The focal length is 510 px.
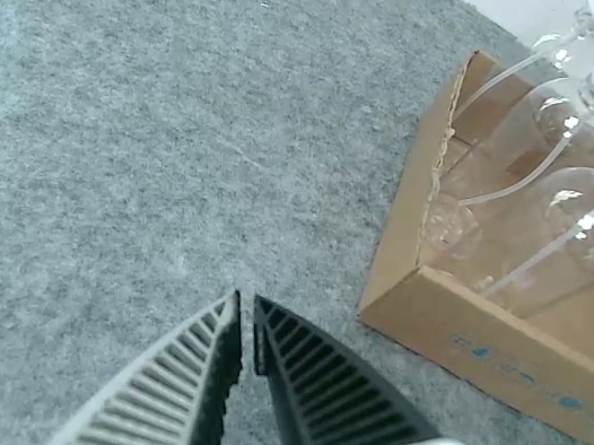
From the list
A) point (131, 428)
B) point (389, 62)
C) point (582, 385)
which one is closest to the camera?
point (131, 428)

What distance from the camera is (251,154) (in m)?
0.227

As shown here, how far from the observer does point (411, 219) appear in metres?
0.199

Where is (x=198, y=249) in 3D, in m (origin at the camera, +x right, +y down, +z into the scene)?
(-0.038, 0.010, 0.198)

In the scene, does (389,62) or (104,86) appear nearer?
(104,86)

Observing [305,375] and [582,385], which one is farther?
[582,385]

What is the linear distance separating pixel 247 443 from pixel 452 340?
8.4cm

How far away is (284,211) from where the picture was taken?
21.8cm

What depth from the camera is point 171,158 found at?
0.214 metres

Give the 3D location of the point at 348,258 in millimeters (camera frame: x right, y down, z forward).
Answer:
(22, 15, 216)

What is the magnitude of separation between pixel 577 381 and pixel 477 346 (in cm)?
3.6

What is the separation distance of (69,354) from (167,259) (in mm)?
47

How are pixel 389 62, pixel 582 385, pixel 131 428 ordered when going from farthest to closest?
pixel 389 62 > pixel 582 385 > pixel 131 428

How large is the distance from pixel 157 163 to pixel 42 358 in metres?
0.087

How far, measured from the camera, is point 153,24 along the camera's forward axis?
0.247 m

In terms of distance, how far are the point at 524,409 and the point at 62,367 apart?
176 mm

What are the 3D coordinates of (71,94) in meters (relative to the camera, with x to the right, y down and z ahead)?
(-0.094, -0.053, 0.216)

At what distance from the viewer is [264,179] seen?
22.3 centimetres

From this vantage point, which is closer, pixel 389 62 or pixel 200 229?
pixel 200 229

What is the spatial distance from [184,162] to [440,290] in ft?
0.381

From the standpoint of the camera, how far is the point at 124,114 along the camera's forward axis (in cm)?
21.8

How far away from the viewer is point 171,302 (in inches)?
7.30

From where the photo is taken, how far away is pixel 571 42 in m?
0.214
